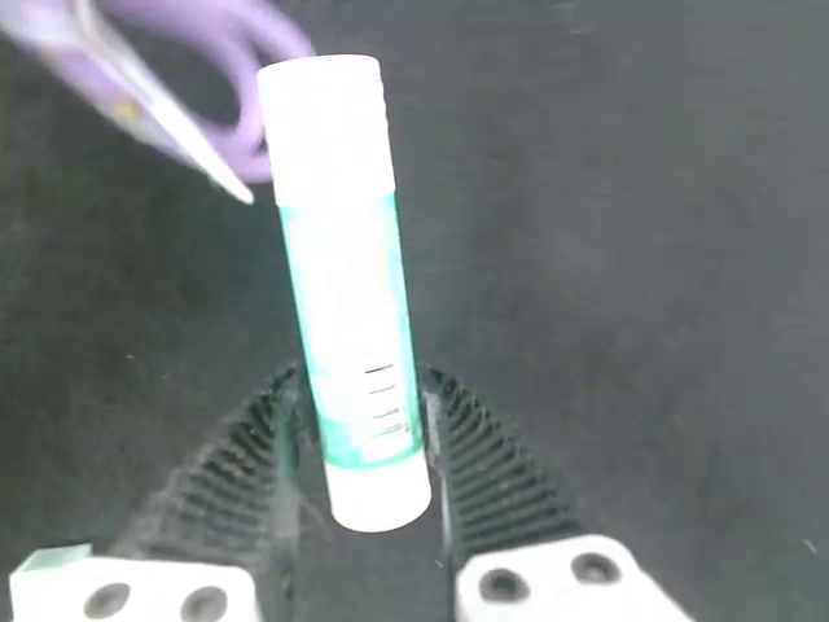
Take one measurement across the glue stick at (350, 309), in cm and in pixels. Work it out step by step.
Actual size ≈ 9.4 cm
Opposite edges: (317, 57), (380, 530)
Size in pixels = √((380 − 317)² + (530 − 57)²) = 477 px
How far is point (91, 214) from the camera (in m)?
0.168
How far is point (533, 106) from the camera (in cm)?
17.9
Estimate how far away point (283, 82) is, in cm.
10.4
